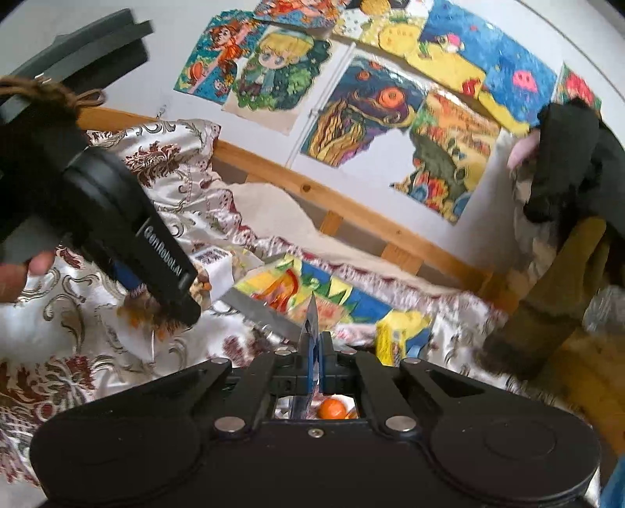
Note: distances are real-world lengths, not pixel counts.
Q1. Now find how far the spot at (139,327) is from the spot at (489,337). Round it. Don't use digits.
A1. Fifty-one centimetres.

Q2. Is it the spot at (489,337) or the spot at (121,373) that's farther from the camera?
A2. The spot at (489,337).

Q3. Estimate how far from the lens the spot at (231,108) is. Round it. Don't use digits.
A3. Seventy-nine centimetres.

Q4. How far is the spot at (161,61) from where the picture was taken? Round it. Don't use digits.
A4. Seventy-seven centimetres.

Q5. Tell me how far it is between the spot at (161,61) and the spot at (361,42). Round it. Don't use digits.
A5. Seventy-two centimetres.

